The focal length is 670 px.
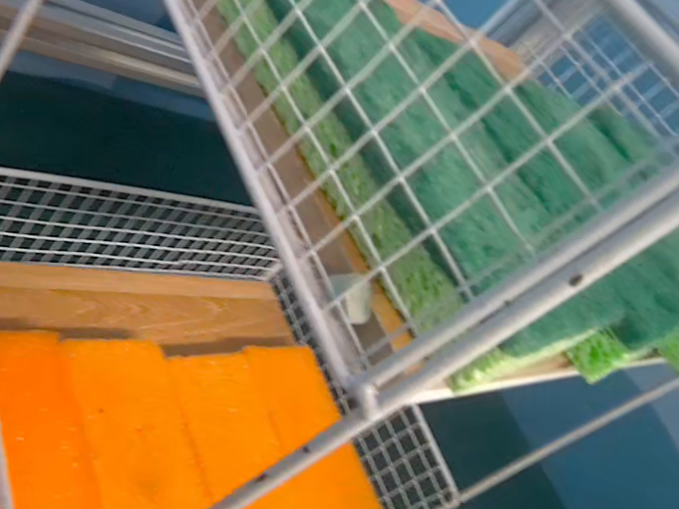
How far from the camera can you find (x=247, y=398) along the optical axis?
41.6 centimetres

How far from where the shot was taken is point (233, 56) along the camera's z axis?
0.624 feet

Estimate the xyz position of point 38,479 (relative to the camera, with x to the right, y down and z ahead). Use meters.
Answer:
(-0.135, 0.094, 0.290)

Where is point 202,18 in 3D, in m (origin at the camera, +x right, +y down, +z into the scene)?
(-0.041, -0.065, 0.189)

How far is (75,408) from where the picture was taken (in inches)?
12.64

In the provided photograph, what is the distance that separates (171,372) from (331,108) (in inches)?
9.53

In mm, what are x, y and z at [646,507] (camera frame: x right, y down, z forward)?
(254, 199, 692)

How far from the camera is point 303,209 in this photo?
17.8 cm

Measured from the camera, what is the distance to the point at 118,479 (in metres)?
0.323

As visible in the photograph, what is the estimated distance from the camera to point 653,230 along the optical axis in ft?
0.469

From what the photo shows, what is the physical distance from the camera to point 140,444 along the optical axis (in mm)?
341

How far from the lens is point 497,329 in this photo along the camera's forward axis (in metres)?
0.156

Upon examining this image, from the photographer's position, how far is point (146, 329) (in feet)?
1.334
